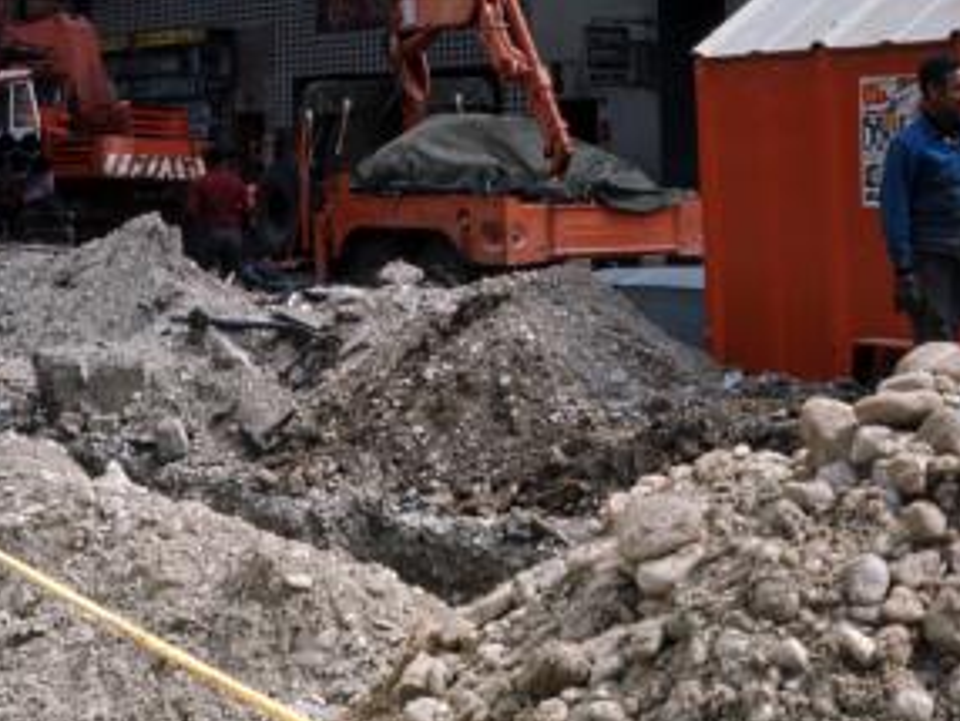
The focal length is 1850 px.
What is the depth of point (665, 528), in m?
4.418
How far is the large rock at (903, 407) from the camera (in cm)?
463.7
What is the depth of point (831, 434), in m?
4.605
